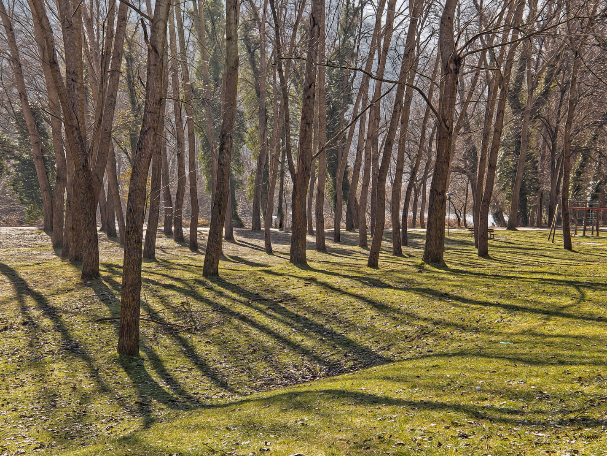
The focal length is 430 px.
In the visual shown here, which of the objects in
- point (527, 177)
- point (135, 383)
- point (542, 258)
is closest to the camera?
point (135, 383)

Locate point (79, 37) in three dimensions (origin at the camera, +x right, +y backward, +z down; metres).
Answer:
(-5.73, -10.95, -4.87)

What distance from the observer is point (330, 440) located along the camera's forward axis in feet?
12.0

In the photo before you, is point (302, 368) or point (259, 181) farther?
point (259, 181)

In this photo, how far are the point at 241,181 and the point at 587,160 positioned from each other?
22539 millimetres

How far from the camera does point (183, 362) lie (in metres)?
6.48

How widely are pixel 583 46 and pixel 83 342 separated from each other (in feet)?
45.8

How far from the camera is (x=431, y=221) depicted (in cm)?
1118

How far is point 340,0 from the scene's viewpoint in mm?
15439

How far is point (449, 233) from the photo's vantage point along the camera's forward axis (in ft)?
84.7

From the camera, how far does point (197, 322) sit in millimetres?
8137

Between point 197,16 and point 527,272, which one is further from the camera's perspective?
point 197,16

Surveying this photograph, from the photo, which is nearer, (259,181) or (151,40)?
(151,40)

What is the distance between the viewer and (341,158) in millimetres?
25427

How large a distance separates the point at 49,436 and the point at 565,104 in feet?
88.4

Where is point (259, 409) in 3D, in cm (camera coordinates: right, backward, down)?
(-47, -461, 193)

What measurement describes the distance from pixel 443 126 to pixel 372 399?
25.4 feet

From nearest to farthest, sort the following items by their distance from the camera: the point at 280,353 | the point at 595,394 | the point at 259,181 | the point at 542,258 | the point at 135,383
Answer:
the point at 595,394 → the point at 135,383 → the point at 280,353 → the point at 542,258 → the point at 259,181

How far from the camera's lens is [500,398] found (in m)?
4.10

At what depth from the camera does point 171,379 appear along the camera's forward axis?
19.4ft

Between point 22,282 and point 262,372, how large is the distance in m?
7.57

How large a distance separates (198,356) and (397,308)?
12.2 ft

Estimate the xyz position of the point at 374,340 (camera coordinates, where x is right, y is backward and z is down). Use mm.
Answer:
(1127, -6927, 1794)
